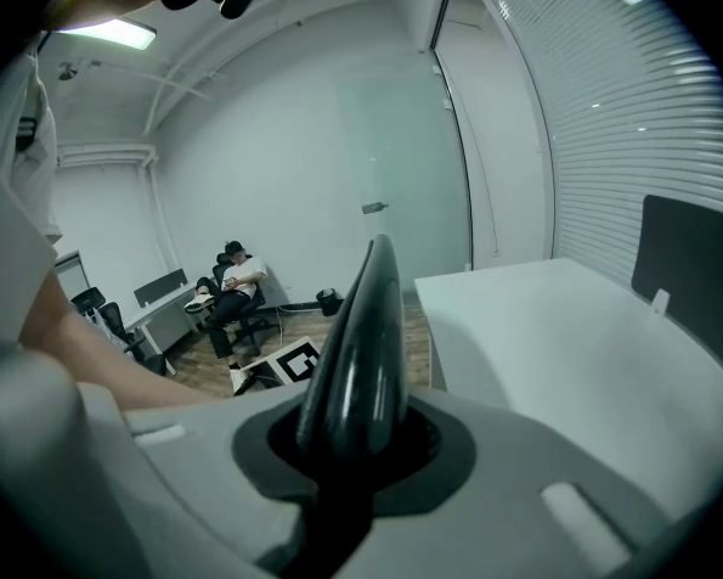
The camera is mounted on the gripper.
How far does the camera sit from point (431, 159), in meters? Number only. 1.235
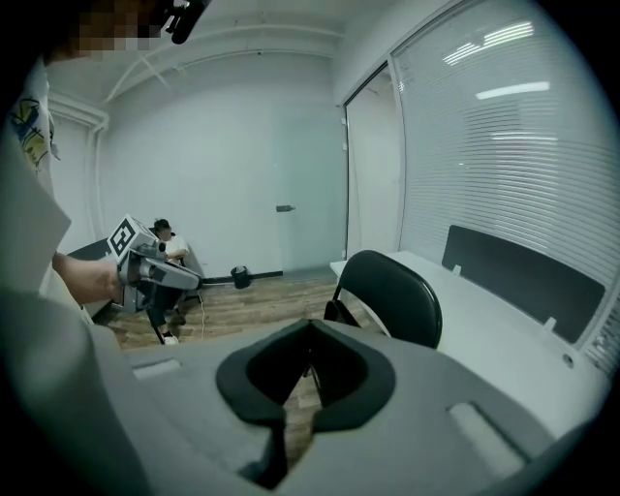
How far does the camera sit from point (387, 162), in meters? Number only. 1.656
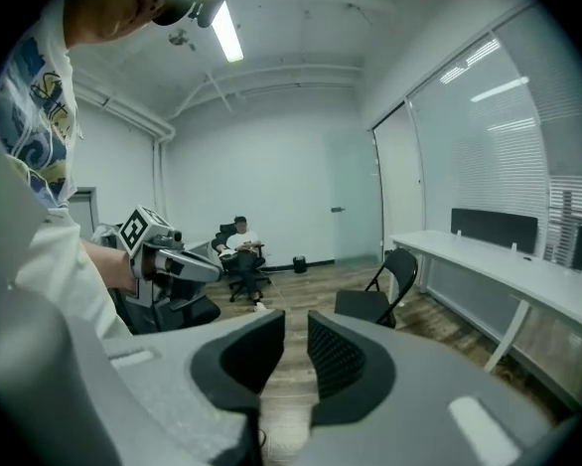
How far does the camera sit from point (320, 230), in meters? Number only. 2.547
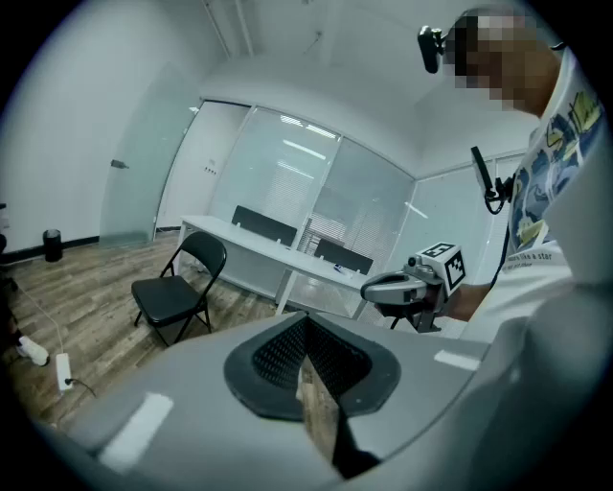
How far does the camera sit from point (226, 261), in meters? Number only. 1.788
